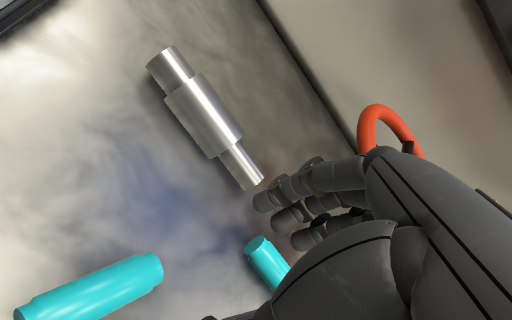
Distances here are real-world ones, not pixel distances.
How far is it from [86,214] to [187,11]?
0.946ft

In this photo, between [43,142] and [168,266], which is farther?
[168,266]

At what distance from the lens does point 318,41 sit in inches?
21.48

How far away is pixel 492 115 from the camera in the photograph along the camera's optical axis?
1.638 feet

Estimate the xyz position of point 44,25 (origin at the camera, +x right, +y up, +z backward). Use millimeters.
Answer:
(-177, 113, -292)

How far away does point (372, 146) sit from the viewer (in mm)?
377

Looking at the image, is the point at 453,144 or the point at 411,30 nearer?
the point at 411,30

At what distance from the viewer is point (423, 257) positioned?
0.235 ft

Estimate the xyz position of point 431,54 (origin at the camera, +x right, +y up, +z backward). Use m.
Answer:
(0.247, 0.148, -0.490)

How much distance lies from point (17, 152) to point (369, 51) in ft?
1.524

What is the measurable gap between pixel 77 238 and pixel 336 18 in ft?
1.477

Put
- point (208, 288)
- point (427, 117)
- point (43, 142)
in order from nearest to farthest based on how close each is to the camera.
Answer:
point (43, 142)
point (208, 288)
point (427, 117)

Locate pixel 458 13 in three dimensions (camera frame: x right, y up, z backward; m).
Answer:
(0.263, 0.190, -0.453)

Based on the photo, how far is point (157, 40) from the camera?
381 mm

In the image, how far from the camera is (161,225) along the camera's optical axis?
12.07 inches

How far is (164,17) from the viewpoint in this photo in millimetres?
402

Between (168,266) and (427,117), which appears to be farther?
(427,117)

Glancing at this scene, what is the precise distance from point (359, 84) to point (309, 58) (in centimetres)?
9.0

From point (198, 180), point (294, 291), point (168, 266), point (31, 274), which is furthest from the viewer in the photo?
point (198, 180)

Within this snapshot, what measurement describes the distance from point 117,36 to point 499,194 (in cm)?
59.2

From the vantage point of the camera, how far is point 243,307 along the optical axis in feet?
1.117

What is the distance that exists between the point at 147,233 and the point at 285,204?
0.171 meters

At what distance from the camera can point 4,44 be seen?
0.263 m
